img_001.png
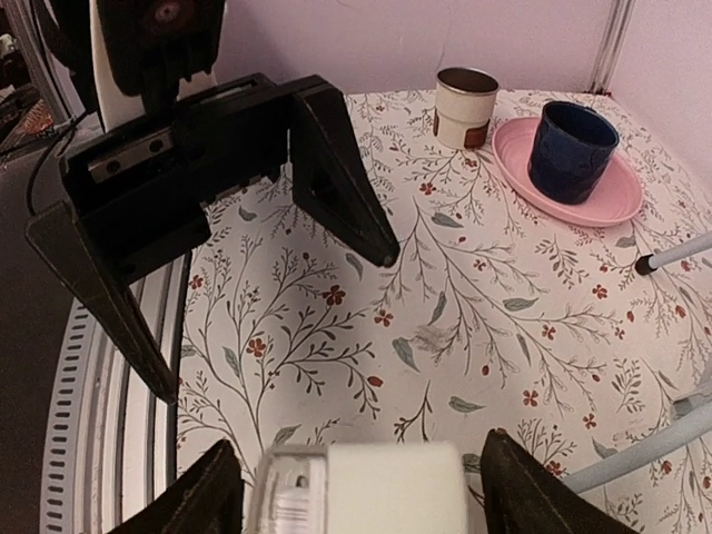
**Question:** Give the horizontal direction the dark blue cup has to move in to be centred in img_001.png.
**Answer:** left

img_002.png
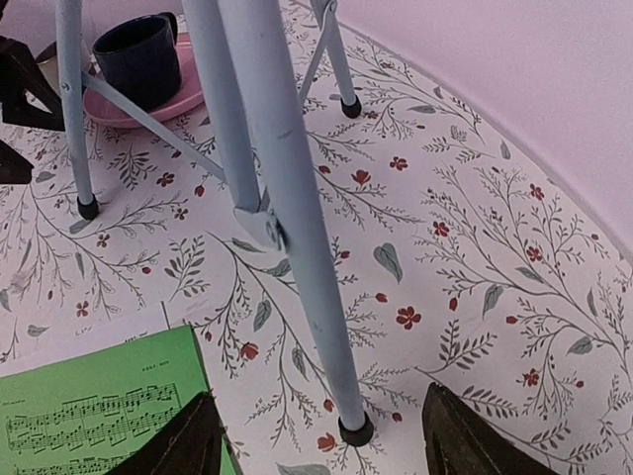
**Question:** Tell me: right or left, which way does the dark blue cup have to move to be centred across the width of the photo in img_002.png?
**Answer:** right

